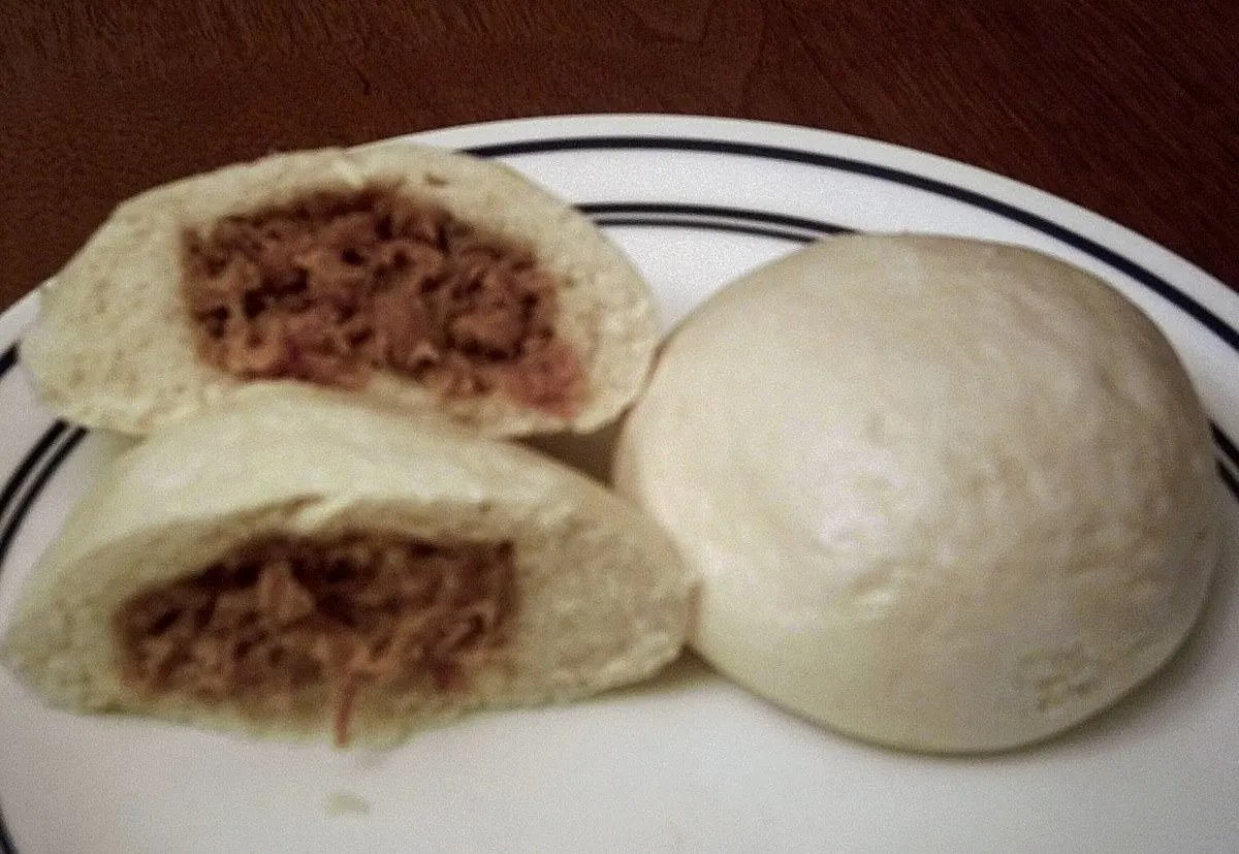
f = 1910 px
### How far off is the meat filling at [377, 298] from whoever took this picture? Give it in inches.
10.3

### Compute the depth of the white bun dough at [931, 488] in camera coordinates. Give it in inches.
9.5

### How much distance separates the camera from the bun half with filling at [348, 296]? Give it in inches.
10.3

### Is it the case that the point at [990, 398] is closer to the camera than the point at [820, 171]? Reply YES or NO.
YES

